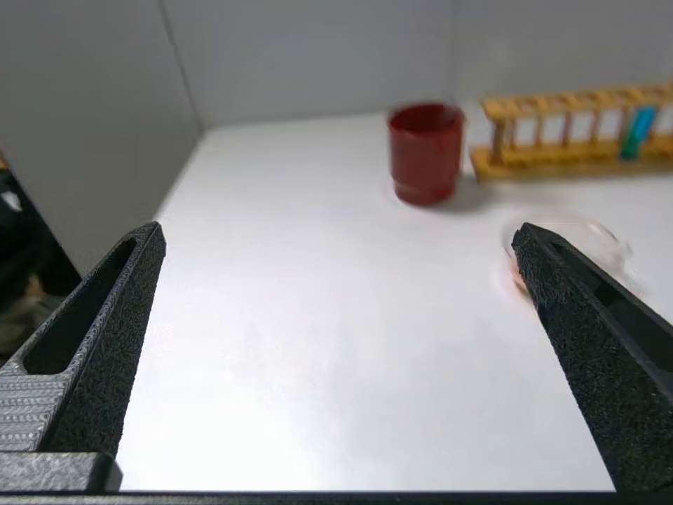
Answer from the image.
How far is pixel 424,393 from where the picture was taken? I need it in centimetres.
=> 33.5 cm.
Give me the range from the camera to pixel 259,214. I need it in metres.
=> 0.531 m.
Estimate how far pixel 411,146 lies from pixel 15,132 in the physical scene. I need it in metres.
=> 0.781 m.
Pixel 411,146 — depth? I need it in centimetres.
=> 46.8 cm.
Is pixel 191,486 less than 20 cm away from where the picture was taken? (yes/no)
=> No.
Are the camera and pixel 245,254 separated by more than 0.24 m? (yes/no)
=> Yes.
